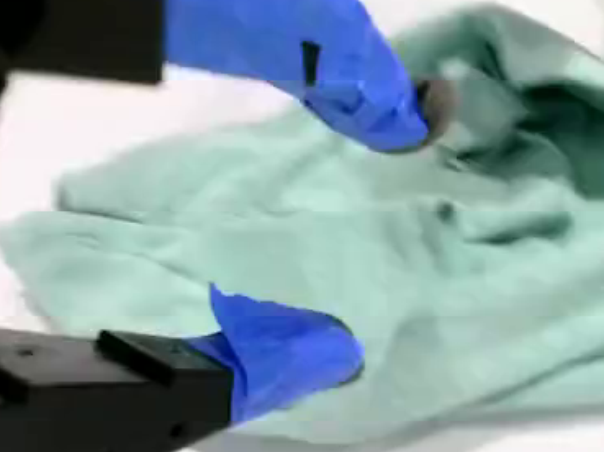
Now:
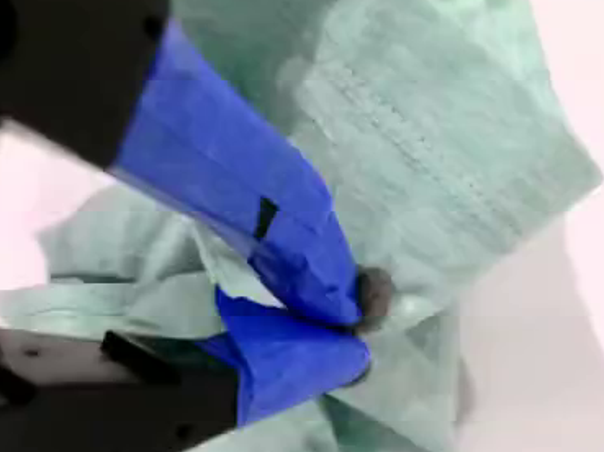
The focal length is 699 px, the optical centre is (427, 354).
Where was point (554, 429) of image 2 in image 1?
out of view
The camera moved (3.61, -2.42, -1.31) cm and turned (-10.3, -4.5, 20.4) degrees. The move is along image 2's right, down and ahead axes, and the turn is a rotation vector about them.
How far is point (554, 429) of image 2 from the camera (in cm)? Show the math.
Match in image 1: out of view, so can't triangulate
Depth ≈ 19.1 cm
